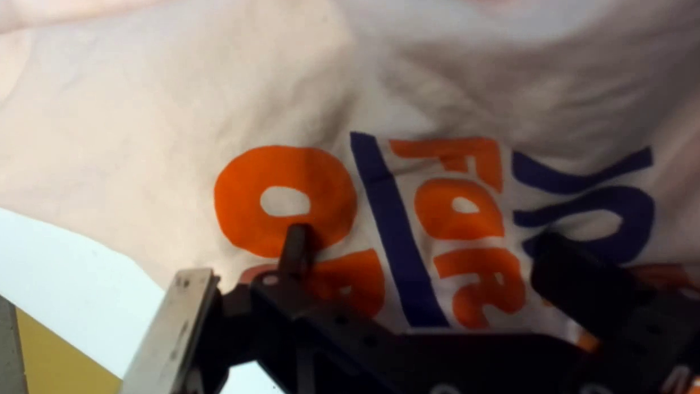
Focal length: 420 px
In this picture, how far from the camera is the spot at (394, 152)? Answer in cm. Number only. 14.6
How far is the shirt at pixel (129, 133) from where the picture was taken? Answer in cm. Number only. 16.3
From where this photo was taken, how far away is the spot at (449, 173)? Answer in cm. Number only. 14.3
If you measured straight from the shirt at pixel (129, 133) to the spot at (394, 152) with a ruler, what would you get? Answer in cm. Number only. 10.4
What depth does the camera see the spot at (436, 93) at? Answer in cm. Number only. 13.7
